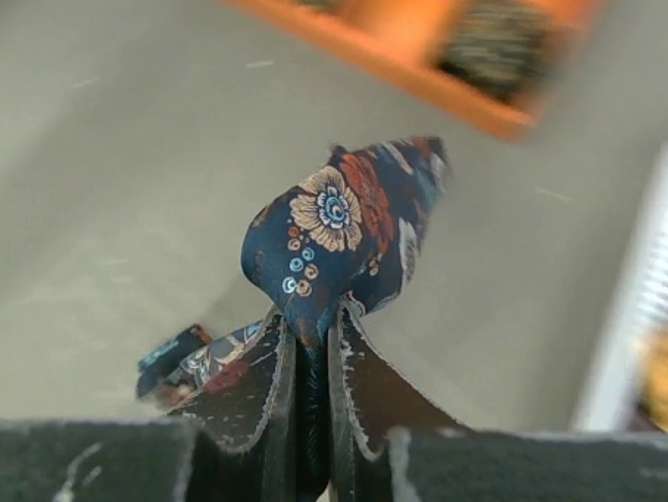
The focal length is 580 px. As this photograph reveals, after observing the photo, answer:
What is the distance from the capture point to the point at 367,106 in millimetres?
506

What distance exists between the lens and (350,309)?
0.443 feet

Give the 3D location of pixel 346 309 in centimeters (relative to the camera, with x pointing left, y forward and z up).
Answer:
(-0.3, 13.4, -1.4)

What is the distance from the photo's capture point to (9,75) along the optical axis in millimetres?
523

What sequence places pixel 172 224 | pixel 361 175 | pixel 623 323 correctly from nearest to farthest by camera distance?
pixel 361 175 → pixel 623 323 → pixel 172 224

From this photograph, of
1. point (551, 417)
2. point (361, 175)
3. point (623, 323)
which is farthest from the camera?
point (551, 417)

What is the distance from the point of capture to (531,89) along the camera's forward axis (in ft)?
1.489

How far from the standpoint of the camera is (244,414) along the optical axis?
0.257ft

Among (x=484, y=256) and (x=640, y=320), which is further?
(x=484, y=256)

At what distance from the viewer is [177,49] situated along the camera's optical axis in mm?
521

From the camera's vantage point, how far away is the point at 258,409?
0.263ft

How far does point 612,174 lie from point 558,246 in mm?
81

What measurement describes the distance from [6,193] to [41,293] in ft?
0.321

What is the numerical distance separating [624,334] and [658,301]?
0.260ft

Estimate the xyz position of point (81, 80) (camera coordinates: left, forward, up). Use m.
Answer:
(0.232, 0.520, 0.157)

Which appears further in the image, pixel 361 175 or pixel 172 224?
pixel 172 224

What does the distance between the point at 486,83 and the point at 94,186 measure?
344mm

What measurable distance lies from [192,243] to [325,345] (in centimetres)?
39.8

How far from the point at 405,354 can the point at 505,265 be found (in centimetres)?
11.1

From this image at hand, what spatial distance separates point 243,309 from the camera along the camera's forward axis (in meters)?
0.482

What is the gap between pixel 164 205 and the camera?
1.637 ft

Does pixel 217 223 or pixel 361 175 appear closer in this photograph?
pixel 361 175

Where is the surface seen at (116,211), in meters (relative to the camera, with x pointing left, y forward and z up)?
(0.189, 0.500, 0.035)
